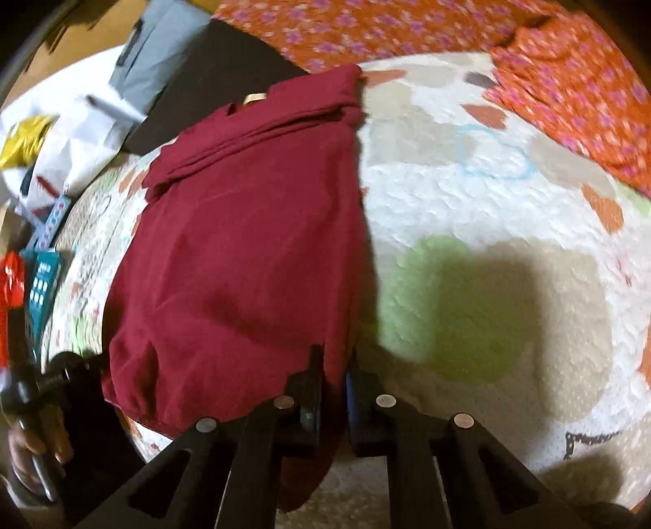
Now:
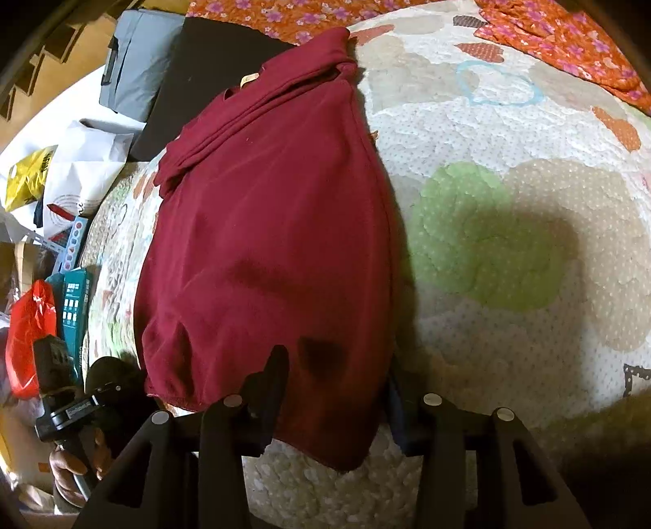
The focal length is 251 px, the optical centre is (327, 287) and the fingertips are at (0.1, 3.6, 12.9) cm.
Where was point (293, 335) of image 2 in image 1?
[259, 379]
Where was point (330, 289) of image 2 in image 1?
[300, 341]
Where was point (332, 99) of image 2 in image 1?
[331, 143]
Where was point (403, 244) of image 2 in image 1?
[374, 311]
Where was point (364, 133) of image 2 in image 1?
[355, 187]
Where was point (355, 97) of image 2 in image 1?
[353, 145]
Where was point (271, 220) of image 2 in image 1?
[250, 260]
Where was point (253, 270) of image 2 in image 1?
[229, 307]
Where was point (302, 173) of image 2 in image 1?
[288, 218]
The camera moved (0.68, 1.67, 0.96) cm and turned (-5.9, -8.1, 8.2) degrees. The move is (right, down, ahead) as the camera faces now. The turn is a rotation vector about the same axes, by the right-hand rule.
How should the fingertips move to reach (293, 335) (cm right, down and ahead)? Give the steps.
Match in image 1: (259, 379)
Lens distortion: too large to triangulate
Estimated depth ≈ 14.2 cm
Right of the camera = (x - centre x) × depth / focal length = (293 - 327) × 14.2 / 251 = -1.9 cm
Down from the camera = (y - centre y) × depth / focal length = (335 - 287) × 14.2 / 251 = 2.7 cm
Offset = (right, down, depth) - fingertips = (-1.9, 2.7, 14.2) - (0.1, 3.6, 12.9) = (-2.0, -0.9, 1.3) cm
Is that point where the fingertips would close? maybe
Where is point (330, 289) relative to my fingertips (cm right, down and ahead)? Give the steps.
Match in image 1: (300, 341)
Lens distortion: small
Without the rotation = (300, 341) rotated by (5.9, 8.1, -8.2) degrees = (342, 315)
Parallax in y = 315 - 289 = 26 px
Pixels from centre = 315 - 287 = 28 px
Depth = (focal length × move down - pixels from centre × move ahead) / parallax = (251 × 1.67 - 28 × 0.96) / 26 = (419.17 - 26.88) / 26 = 392.29 / 26 = 15.1 cm
Right of the camera = (x - centre x) × depth / focal length = (330 - 327) × 15.1 / 251 = 0.2 cm
Down from the camera = (y - centre y) × depth / focal length = (289 - 287) × 15.1 / 251 = 0.1 cm
Offset = (right, down, depth) - fingertips = (0.2, 0.1, 15.1) - (0.1, 3.6, 12.9) = (0.1, -3.5, 2.2) cm
Is that point where the fingertips would close? no
